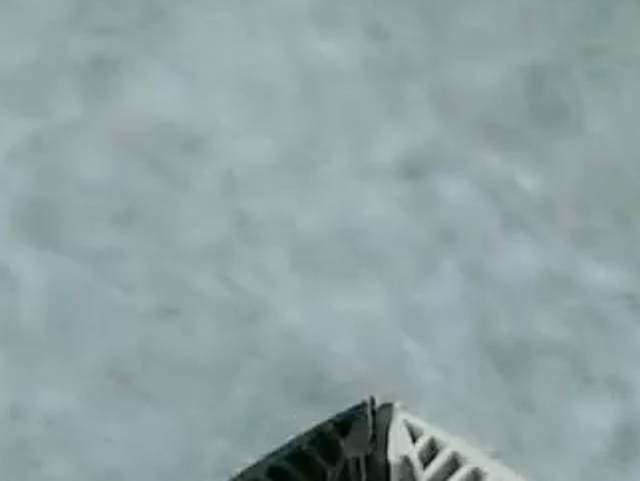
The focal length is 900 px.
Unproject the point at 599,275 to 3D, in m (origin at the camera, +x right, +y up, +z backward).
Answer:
(0.043, -0.005, -0.134)

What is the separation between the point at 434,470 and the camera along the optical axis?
0.354 feet

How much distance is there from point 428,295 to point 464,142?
0.085 ft

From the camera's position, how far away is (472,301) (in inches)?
5.64

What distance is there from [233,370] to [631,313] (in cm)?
7.1

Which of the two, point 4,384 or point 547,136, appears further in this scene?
point 4,384

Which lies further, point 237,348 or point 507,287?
point 237,348

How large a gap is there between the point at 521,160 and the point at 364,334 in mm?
39

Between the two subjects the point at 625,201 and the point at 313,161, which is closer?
the point at 625,201

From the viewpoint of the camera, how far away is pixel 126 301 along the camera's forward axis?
0.17 metres

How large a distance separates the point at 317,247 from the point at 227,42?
0.04 m

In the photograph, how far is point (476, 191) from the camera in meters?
0.14

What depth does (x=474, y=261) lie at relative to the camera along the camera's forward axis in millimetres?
144

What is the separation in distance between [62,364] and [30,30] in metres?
0.07

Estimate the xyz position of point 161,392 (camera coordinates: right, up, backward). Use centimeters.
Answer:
(-2.9, -2.8, -16.9)

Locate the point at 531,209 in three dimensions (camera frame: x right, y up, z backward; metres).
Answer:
(0.034, 0.005, -0.140)

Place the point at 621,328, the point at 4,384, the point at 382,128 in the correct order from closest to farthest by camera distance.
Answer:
the point at 621,328 < the point at 382,128 < the point at 4,384

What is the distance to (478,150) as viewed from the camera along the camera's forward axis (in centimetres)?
14.6

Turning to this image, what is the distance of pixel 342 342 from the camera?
153 mm

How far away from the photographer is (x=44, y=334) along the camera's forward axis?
182 millimetres

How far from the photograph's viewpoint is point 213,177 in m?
0.17

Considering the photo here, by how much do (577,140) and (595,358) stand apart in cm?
3.4

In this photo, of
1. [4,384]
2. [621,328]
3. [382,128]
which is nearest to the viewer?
[621,328]
